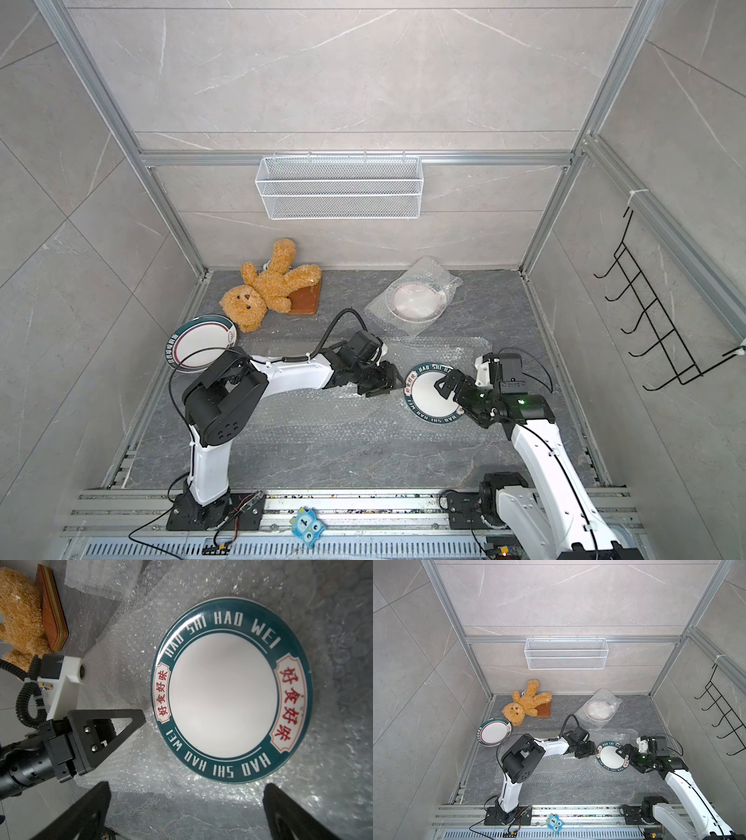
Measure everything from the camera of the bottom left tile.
### Is the point at 13,686 nearer than 100cm to the camera or not? True or false?
True

### 30cm — is the point at 36,616 closer than that to the camera? True or false?
False

### Tell me the distance between the point at 36,616 and the point at 233,768.
60.1cm

### The point at 124,822 from the point at 13,686, distance?
70.9cm

### Compute the depth of the point at 233,768 in camera coordinates.
17.6cm

### What depth does the camera see the point at 124,822 at?
37.5cm

### Estimate the distance between the camera and the point at 31,830.
59.1cm

